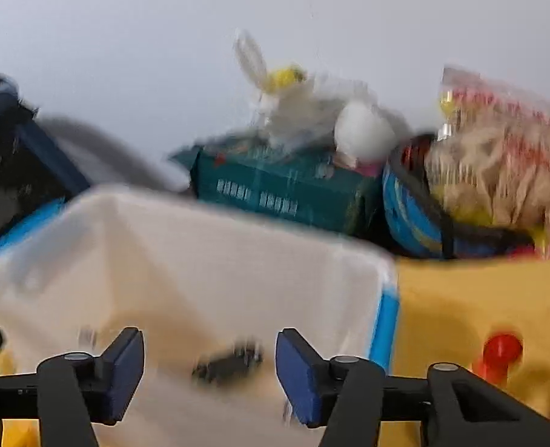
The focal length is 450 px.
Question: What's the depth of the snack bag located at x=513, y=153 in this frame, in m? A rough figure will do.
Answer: ~0.46 m

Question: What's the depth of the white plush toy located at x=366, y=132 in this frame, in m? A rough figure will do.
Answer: ~0.58 m

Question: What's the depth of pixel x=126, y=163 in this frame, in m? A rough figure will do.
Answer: ~0.91 m

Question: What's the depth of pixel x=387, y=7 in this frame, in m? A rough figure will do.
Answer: ~0.58 m

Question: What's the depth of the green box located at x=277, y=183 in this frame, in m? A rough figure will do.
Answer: ~0.58 m

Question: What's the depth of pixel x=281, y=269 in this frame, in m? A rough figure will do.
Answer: ~0.34 m

